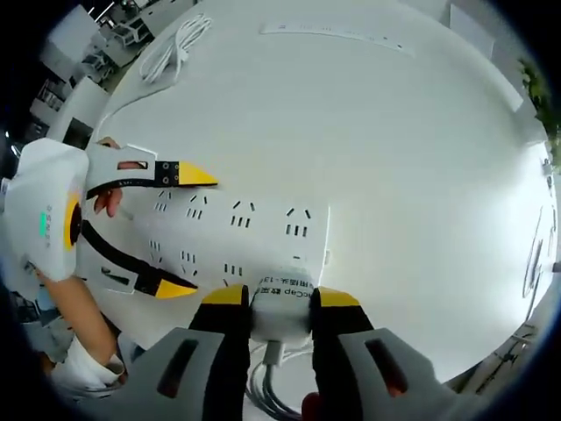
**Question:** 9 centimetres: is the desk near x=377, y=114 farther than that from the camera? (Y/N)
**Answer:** Y.

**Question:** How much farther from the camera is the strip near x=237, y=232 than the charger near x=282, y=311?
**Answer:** Around 5.9 centimetres.

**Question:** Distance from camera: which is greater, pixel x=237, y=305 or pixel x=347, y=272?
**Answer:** Pixel x=347, y=272.

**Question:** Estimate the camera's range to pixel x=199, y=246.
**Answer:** Around 14.8 centimetres.

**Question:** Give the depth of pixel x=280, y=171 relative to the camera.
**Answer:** Around 17.8 centimetres.

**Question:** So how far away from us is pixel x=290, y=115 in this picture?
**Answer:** Around 18.7 centimetres.

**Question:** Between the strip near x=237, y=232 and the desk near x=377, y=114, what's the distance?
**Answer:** Around 20.0 centimetres.

